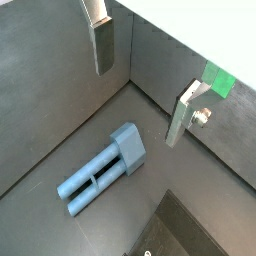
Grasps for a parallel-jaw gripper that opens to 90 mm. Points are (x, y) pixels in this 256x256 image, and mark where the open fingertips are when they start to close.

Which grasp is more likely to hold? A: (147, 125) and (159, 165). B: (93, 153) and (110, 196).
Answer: B

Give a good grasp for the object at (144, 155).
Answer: [[101, 140], [115, 182]]

